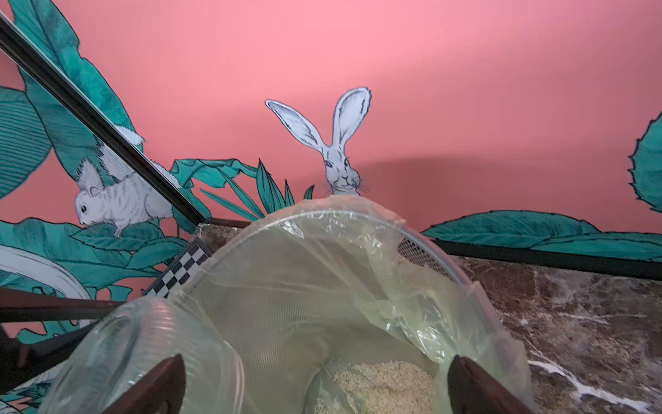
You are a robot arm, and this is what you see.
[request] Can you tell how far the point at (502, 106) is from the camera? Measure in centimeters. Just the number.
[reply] 31.1
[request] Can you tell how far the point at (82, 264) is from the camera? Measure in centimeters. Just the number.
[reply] 57.1
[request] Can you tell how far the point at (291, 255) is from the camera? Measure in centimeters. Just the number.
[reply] 26.0
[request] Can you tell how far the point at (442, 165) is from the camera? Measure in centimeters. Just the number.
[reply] 39.4
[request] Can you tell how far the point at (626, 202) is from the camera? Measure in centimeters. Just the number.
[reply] 34.4
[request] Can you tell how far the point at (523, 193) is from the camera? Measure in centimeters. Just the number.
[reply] 38.7
